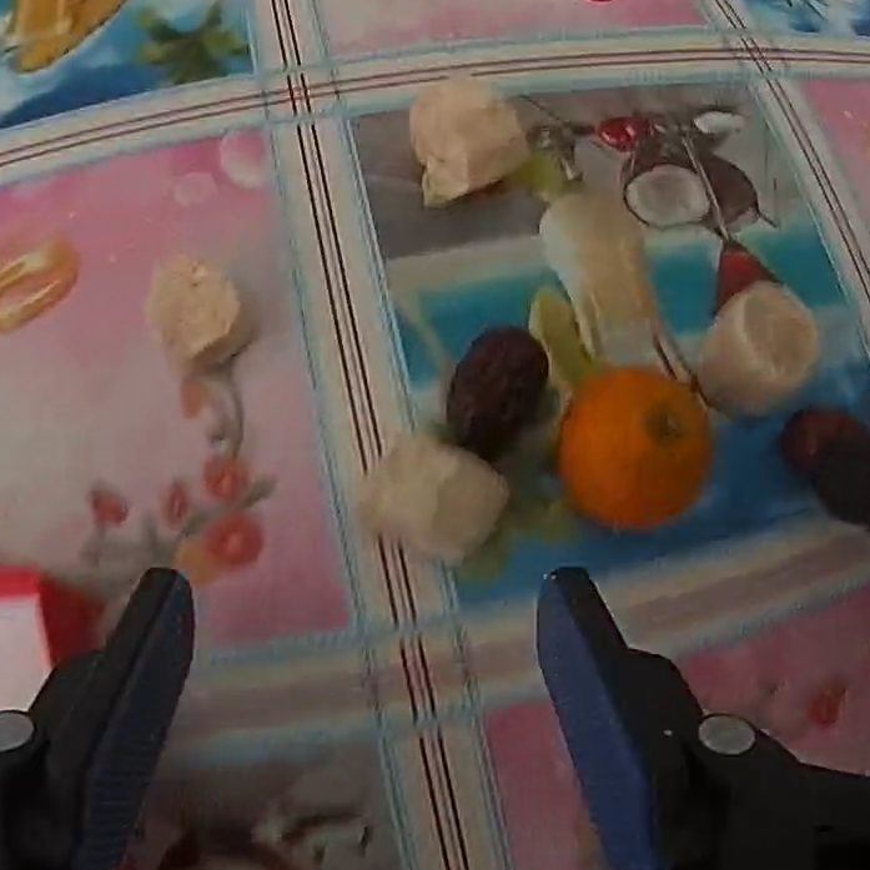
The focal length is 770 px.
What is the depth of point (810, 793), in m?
0.063
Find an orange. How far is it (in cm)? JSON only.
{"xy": [635, 430], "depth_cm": 13.9}
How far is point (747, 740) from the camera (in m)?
0.073
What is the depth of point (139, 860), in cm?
13.4
